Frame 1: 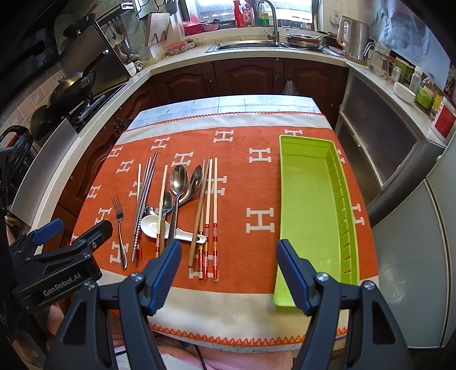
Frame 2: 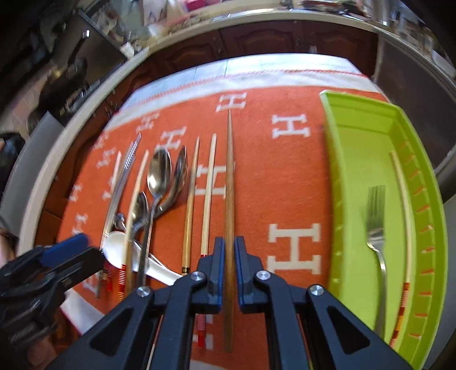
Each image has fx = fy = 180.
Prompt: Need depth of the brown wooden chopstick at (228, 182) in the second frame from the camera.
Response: around 16.1cm

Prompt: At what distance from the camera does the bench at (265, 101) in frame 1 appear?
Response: around 49.5cm

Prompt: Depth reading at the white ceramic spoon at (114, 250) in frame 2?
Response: around 16.3cm

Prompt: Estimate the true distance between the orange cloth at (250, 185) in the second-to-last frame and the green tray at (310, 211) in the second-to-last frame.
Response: around 11.8cm

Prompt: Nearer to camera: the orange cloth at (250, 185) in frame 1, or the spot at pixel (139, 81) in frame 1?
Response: the orange cloth at (250, 185) in frame 1

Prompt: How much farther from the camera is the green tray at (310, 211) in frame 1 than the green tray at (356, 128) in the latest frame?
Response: 10.8cm

